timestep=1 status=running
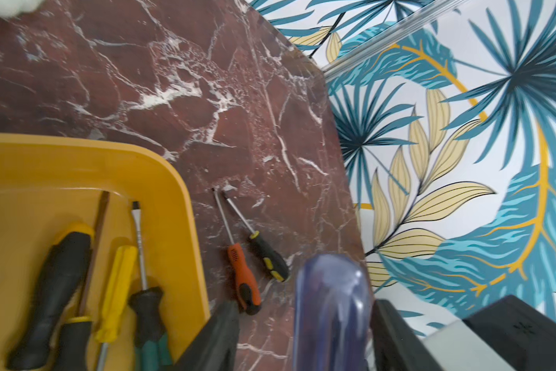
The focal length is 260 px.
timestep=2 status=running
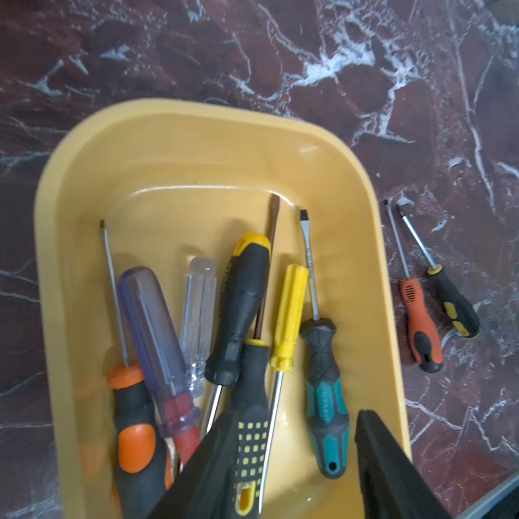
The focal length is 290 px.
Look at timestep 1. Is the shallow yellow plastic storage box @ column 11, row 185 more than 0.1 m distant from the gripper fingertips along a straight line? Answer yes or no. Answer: yes
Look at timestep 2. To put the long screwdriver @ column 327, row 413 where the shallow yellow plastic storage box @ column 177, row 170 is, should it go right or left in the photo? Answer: left
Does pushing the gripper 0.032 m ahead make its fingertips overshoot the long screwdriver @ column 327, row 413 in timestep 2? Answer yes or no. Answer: no
